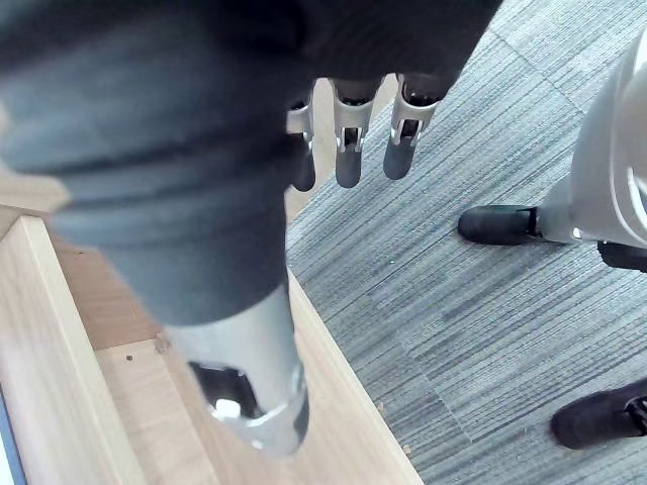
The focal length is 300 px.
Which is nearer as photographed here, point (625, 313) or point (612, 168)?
point (612, 168)

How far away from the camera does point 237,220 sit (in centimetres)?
5.6

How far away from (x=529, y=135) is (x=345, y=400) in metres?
0.563

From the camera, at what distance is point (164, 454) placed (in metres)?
0.577

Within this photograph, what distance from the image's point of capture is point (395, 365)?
58.4 cm

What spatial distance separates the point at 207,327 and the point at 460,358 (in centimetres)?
58.3

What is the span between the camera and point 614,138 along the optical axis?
7.12 inches

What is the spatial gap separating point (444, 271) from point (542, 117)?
0.999ft

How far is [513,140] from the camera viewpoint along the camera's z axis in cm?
53.3

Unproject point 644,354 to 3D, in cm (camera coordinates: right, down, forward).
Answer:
(49.7, 15.0, 45.0)

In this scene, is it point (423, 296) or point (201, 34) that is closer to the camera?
point (201, 34)

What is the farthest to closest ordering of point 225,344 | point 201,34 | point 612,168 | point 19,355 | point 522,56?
1. point 522,56
2. point 19,355
3. point 612,168
4. point 225,344
5. point 201,34

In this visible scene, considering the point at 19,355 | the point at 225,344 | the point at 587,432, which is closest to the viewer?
the point at 225,344

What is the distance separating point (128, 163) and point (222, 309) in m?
0.030

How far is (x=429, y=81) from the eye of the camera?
0.103 m

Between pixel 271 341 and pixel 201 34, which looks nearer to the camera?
pixel 201 34

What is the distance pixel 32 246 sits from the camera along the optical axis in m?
0.270

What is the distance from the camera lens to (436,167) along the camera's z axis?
1.896 ft

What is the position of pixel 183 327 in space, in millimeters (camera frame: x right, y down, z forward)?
(-26, 15, 61)

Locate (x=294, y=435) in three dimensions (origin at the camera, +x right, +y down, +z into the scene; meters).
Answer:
(-0.005, 0.050, 0.084)

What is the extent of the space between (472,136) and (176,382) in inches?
30.79

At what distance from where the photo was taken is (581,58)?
501 mm

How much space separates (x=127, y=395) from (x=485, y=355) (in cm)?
66.0
